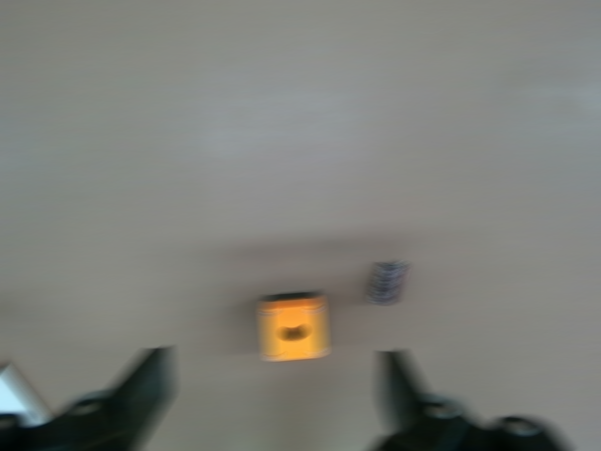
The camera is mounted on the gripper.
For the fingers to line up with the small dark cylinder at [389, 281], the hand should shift 14.3 cm to the right.
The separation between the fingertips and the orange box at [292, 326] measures 36.2 cm.
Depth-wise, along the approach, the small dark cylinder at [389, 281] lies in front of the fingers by 37.1 cm.
